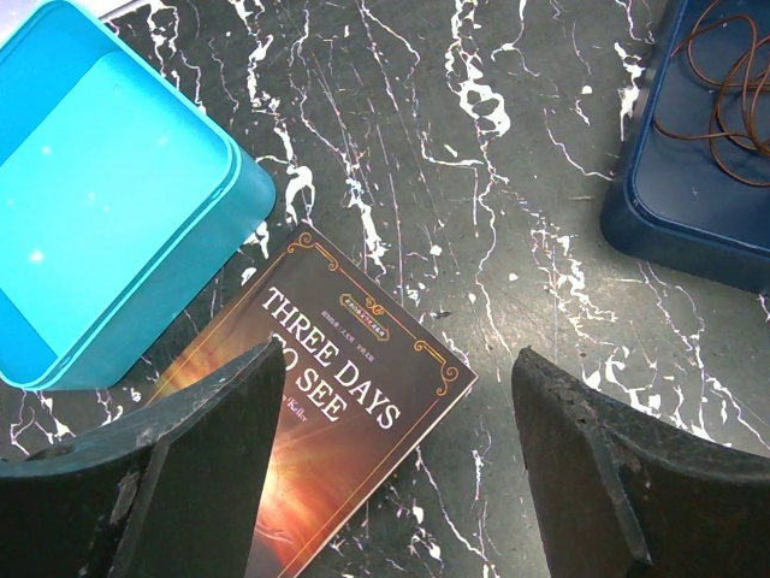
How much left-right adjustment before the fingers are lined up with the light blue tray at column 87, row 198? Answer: Just about 21.7 cm to the left.
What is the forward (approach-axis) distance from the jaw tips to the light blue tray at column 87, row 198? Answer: Approximately 19.9 cm.
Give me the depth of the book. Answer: The depth is 29.6 cm.
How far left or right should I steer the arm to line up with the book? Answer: 1.1 cm to the left, more or less.
